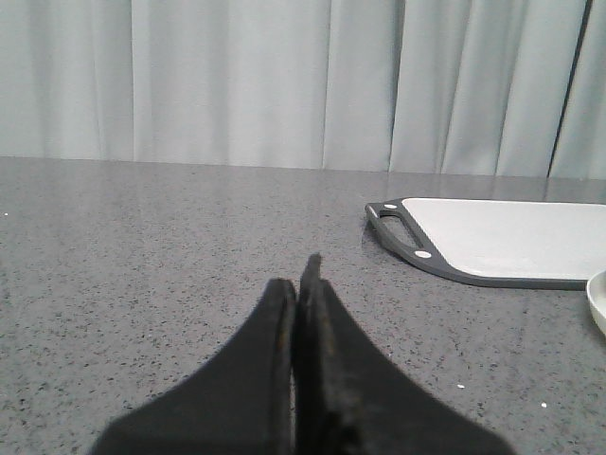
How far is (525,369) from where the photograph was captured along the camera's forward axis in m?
0.286

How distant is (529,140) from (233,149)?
19.87 inches

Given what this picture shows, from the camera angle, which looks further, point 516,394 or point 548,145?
point 548,145

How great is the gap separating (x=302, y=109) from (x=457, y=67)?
0.849ft

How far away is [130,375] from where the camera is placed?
0.868 ft

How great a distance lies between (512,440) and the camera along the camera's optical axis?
0.758ft

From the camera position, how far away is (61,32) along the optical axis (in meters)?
0.716

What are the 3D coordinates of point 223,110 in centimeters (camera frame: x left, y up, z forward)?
(13.1, 15.8, 76.4)

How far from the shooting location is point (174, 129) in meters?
0.772

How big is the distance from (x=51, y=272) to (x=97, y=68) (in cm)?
45.8

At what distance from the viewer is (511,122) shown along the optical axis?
786 mm

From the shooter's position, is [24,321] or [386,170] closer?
[24,321]

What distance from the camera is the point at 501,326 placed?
1.093 ft

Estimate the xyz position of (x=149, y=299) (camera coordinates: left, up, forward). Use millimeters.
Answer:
(116, -69, 348)

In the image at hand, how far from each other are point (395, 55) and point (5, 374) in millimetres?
665

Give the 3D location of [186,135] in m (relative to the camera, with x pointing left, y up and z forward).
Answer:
(0.196, 0.119, 0.775)

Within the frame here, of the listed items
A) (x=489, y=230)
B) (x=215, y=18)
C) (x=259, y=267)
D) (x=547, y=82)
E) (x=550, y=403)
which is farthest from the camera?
(x=547, y=82)

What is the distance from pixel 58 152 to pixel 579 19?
868 mm

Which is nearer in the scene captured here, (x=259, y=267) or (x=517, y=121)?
(x=259, y=267)

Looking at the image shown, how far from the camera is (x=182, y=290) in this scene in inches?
14.31

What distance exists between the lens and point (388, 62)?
2.446ft

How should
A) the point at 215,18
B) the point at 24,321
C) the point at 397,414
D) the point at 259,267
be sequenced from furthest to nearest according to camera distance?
the point at 215,18
the point at 259,267
the point at 24,321
the point at 397,414

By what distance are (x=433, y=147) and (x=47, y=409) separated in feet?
2.262
